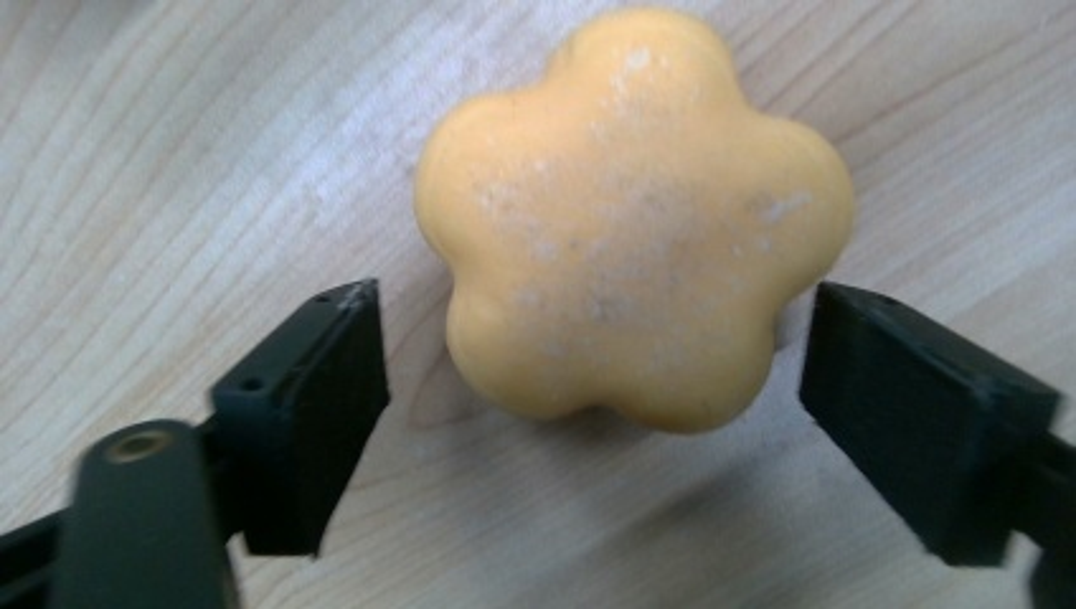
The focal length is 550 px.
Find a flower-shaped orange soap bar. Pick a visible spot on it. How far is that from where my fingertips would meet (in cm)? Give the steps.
Where the fingertips would meet: pixel (585, 341), depth ~ 11.4 cm
Flower-shaped orange soap bar: pixel (633, 209), depth ~ 7.0 cm
Forward = object depth - fingertip depth = 7.0 - 11.4 = -4.4 cm
Right of the fingertips ~ 0.2 cm
Down from the fingertips ~ -2.0 cm
Straight-line distance = sqrt(forward**2 + right**2 + down**2) = sqrt((-4.4)**2 + 0.2**2 + (-2.0)**2) = 4.8 cm
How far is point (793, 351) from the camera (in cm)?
11.0
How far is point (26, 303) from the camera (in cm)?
12.2
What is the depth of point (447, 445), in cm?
12.1
